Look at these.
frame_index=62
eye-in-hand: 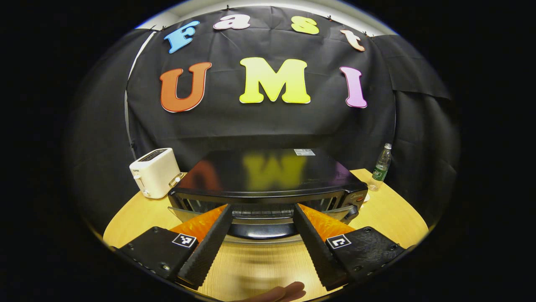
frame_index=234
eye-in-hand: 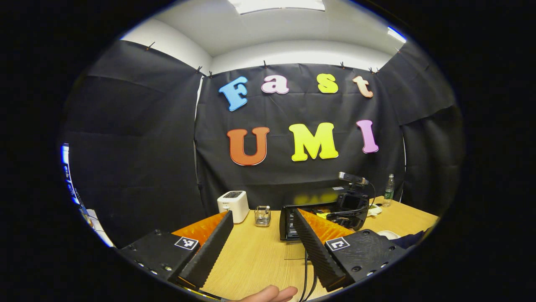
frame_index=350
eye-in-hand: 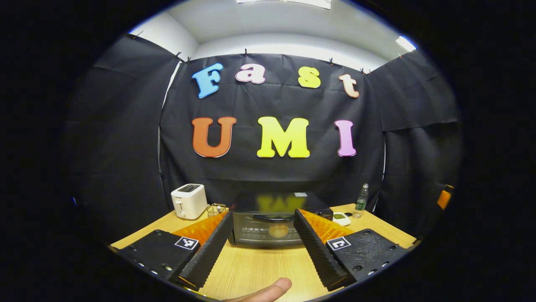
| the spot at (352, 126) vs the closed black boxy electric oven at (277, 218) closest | closed black boxy electric oven at (277, 218) |
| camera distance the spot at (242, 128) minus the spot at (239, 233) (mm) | 425 |
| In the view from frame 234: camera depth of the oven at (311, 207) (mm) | 370 |
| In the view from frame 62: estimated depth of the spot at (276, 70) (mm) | 485 |
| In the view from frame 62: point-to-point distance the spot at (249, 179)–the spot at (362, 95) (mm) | 745 |
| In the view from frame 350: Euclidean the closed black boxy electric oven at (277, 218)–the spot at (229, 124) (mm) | 646 |
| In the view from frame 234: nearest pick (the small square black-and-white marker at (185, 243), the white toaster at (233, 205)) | small square black-and-white marker |
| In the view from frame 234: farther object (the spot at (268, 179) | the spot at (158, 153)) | spot at (268, 179) |
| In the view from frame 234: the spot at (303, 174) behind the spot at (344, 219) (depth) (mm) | 524 |
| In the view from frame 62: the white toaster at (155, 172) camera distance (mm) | 325 |
